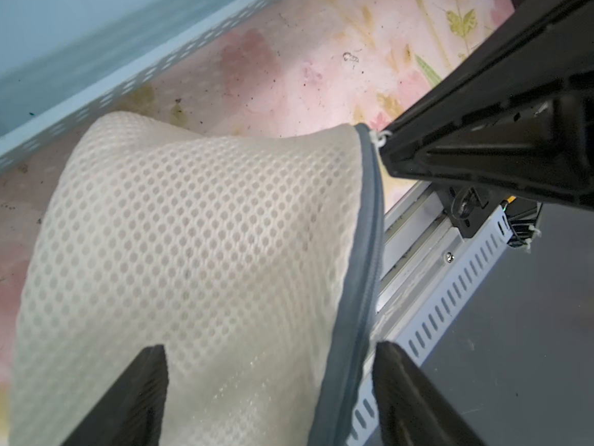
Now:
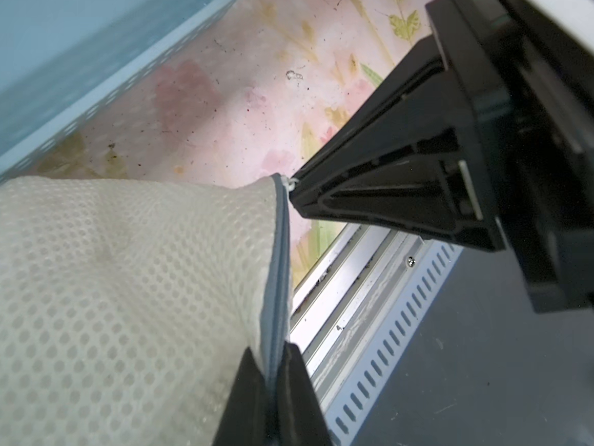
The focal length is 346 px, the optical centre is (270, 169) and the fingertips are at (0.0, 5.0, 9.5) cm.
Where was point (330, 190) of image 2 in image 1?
[429, 145]
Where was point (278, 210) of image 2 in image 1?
[366, 165]
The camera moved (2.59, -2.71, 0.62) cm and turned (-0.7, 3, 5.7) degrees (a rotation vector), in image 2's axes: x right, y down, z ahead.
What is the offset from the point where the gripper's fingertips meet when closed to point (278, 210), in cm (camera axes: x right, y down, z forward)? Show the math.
In image 1: (366, 165)
Lens distortion: small
With the camera's turn undone = (366, 165) rotated by (0.7, -3, -5.7) degrees = (346, 152)
Disparity in x = 346 - 278 = 68 px
Pixels from centre = 346 - 270 = 76 px
Depth = (focal length · move right - pixels from centre · move ahead) / disparity = (346 · 2.59 - 76 · 0.62) / 68 = (896.14 - 47.12) / 68 = 849.02 / 68 = 12.5 cm
Right of the camera = (x - centre x) · depth / focal length = (278 - 270) · 12.5 / 346 = 0.3 cm
Down from the camera = (y - centre y) · depth / focal length = (210 - 169) · 12.5 / 346 = 1.5 cm
From the fingertips = (right, down, depth) - fingertips = (0.3, 1.5, 12.5) - (0.0, 5.0, 9.5) = (0.3, -3.5, 3.0) cm
Would closing now pinch that exact spot? no
